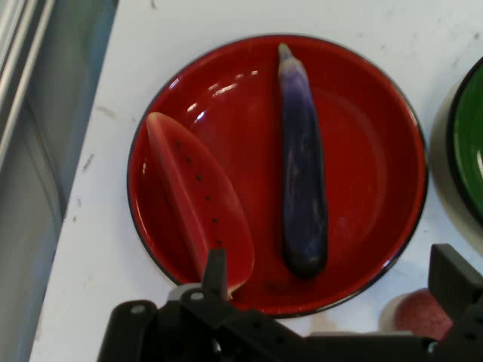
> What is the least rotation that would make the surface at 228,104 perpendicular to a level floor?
81 deg
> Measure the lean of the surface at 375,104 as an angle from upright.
40 deg
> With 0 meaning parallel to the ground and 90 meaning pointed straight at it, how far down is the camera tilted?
69 deg
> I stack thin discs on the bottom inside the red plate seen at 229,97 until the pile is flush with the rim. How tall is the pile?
0.035 meters
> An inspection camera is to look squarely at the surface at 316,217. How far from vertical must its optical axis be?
13 deg
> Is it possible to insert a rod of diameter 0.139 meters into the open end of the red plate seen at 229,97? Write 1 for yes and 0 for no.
1
